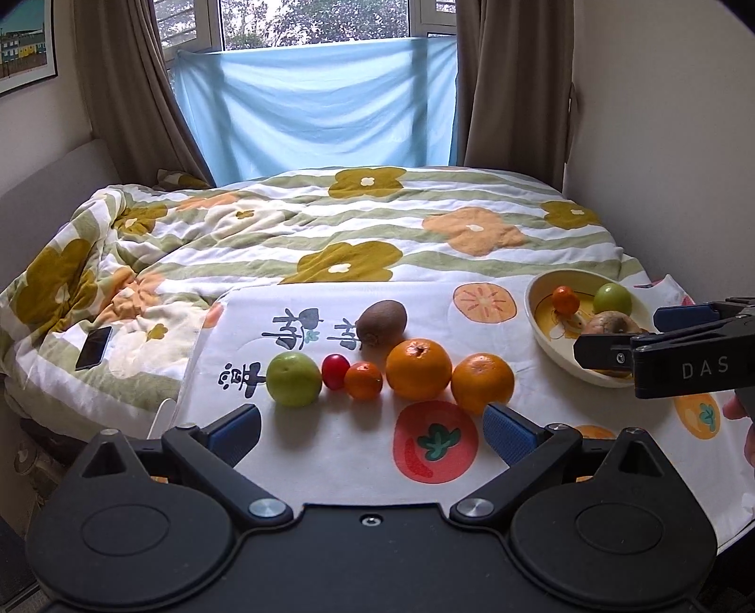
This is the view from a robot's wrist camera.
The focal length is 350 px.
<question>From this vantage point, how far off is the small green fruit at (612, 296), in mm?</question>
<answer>around 352 millimeters</answer>
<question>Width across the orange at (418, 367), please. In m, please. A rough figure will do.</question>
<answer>around 0.06 meters</answer>
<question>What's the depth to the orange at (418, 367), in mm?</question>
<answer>around 302 millimeters</answer>
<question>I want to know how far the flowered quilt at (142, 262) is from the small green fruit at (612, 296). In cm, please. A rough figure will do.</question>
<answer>around 114 centimeters</answer>
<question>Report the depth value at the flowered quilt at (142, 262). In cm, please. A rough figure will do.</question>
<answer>around 89 centimeters</answer>
